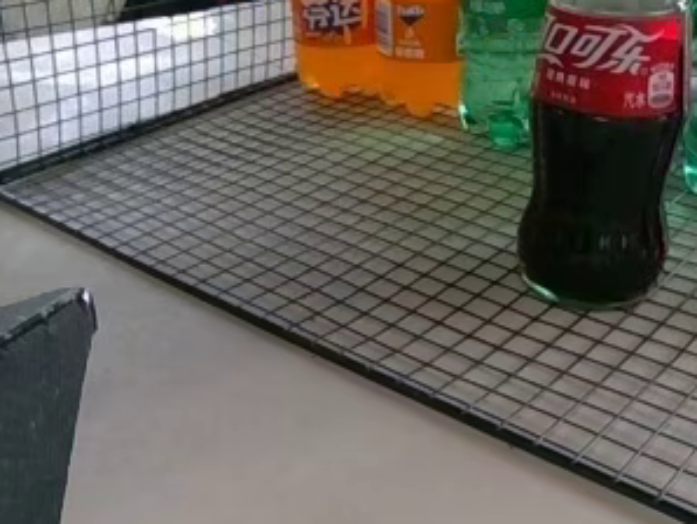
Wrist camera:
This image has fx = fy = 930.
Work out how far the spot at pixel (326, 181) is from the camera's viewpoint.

about 44.7 cm

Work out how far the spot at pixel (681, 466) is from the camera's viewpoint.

about 26.4 cm

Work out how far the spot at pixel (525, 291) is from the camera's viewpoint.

about 35.8 cm

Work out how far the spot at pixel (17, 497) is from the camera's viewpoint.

about 8.0 cm

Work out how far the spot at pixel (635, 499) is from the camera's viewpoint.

about 25.7 cm

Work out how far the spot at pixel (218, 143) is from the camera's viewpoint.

about 49.8 cm

